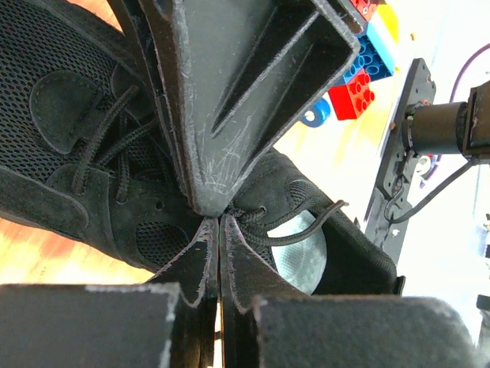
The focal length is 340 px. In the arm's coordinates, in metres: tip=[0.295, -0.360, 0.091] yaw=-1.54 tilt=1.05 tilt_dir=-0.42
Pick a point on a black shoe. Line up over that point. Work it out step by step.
Black shoe: at (301, 233)
Spot straight below the gripper: (141, 209)
Error right in the picture ~ 0.035 m
Error up in the picture ~ -0.006 m
Picture right, in the arm's axes = (cos(yaw), sin(yaw)) = (cos(-1.54), sin(-1.54)) = (0.031, -1.000)
Picture up, in the arm's axes = (-sin(yaw), cos(yaw)) = (1.000, 0.031)
Move = error right * picture right + error up * picture up = 0.035 * (0.031, -1.000) + (-0.006) * (1.000, 0.031) = (-0.005, -0.035) m
New position = tip + move = (0.295, -0.360) + (-0.005, -0.035) = (0.290, -0.395) m
Length of the move = sqrt((-0.005)**2 + (-0.035)**2) = 0.035 m
Lined up before the move (within 0.02 m)? 0.035 >= 0.02, so no
